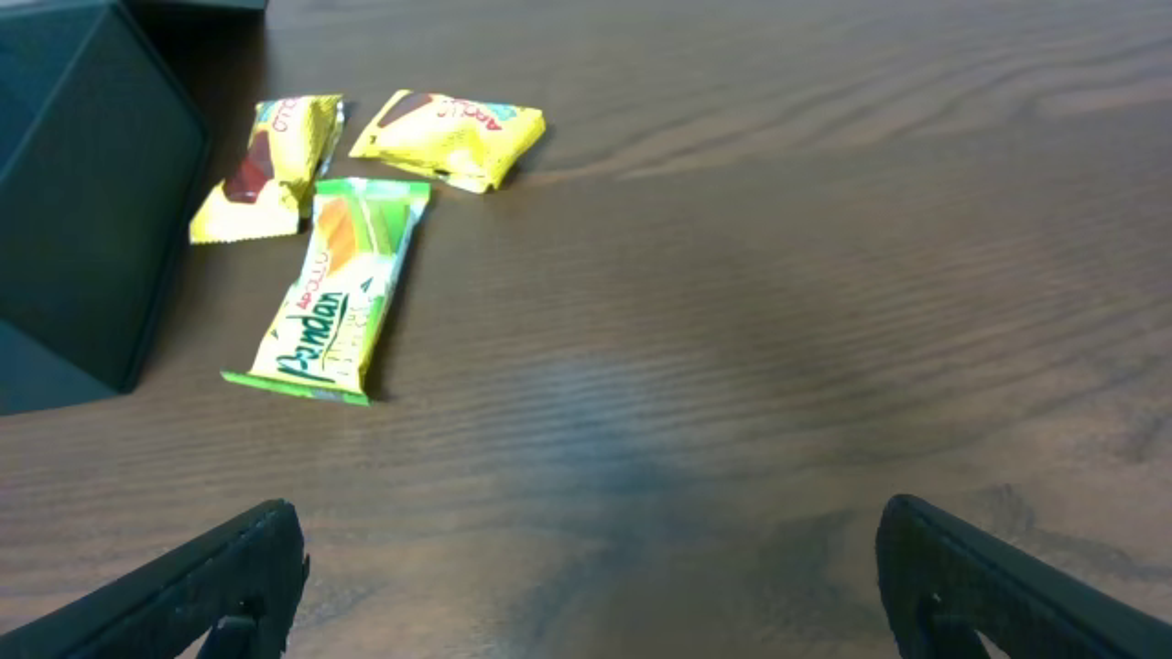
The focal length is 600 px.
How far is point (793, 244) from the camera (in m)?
0.27
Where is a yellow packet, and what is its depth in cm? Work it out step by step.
Pixel: (449, 138)
Endpoints: (441, 178), (454, 98)
Span in the image = sqrt((454 - 441)^2 + (178 - 98)^2) = 81 px
True span: about 4.0 cm
Depth = focal length * true span / span in the image = 600 * 4.0 / 81 = 29.6 cm
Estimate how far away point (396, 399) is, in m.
0.24
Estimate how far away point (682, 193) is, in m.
0.29
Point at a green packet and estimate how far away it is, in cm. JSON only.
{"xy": [312, 363], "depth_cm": 22.8}
